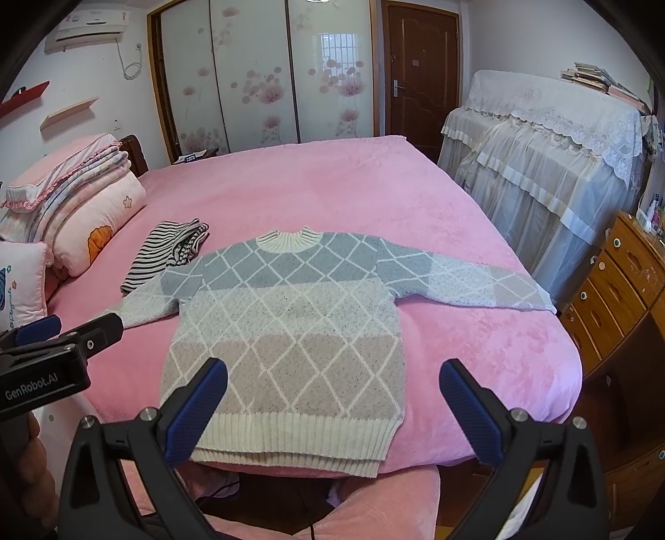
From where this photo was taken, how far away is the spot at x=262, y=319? 44.8cm
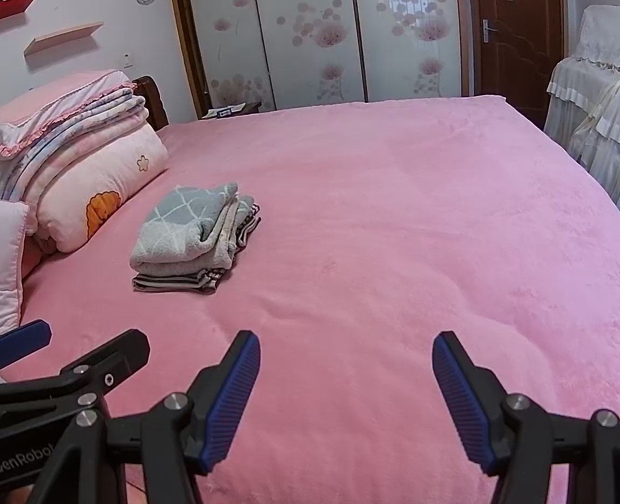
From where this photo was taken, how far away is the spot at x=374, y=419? 33.3cm
